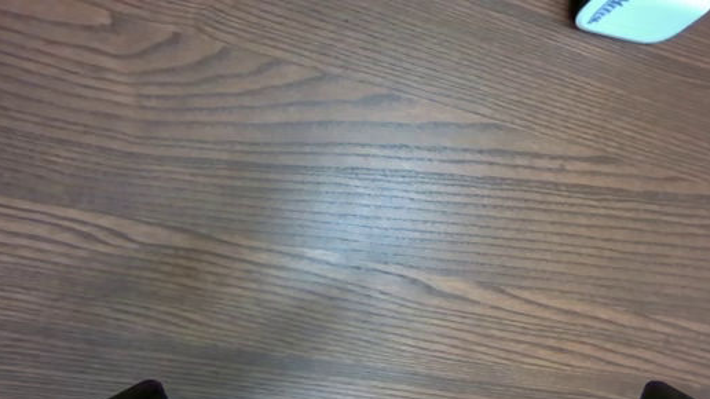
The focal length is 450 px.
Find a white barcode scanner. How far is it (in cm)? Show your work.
Position in the image: (641, 21)
Edge pixels: (575, 22), (692, 22)
Apparent span = 692 - 575 = 117 px
Physical span ≈ 8.3 cm
Distance from the camera = focal length * physical span / apparent span = 450 * 8.3 / 117 = 31.9 cm
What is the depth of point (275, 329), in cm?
29.7
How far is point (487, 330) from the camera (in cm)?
33.5
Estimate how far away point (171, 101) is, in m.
0.279
